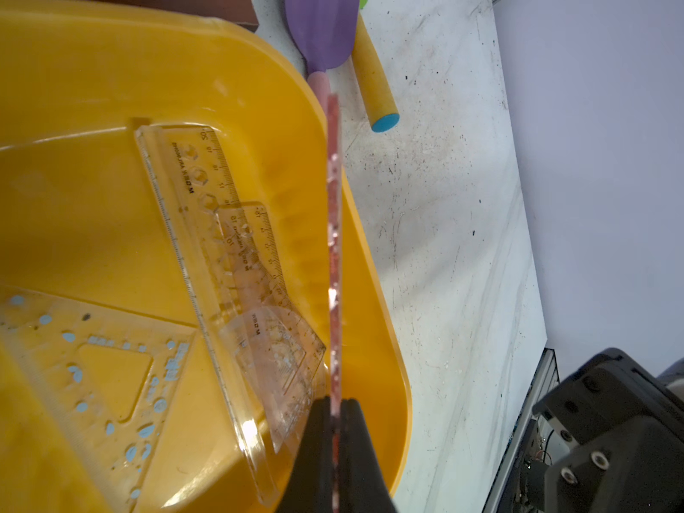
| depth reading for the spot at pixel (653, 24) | 44.0 cm. |
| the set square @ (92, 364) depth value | 13.0 cm. |
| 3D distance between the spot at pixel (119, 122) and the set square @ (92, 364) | 10.8 cm. |
